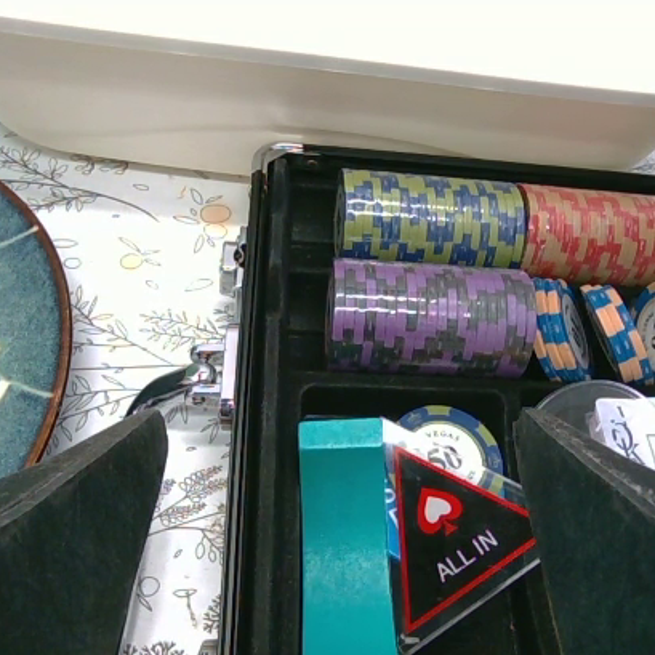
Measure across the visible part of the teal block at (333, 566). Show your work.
True size ≈ 2.4 cm
Opposite edges: (302, 569), (385, 563)
Size in pixels = √((385 − 302)² + (569 − 563)²) = 83 px
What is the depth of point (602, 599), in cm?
9.9
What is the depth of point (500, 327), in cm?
20.3
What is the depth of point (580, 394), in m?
0.21
